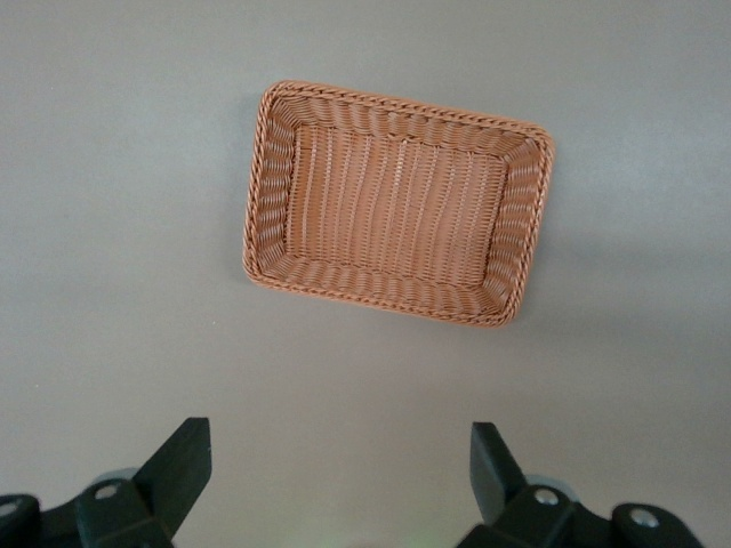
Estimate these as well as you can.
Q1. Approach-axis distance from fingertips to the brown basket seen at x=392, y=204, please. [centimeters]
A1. 42.8 cm

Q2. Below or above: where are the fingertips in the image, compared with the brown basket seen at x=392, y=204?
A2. below

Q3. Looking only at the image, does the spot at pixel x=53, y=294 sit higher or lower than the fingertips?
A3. higher

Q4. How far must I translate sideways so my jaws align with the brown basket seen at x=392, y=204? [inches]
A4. 1.6 in right

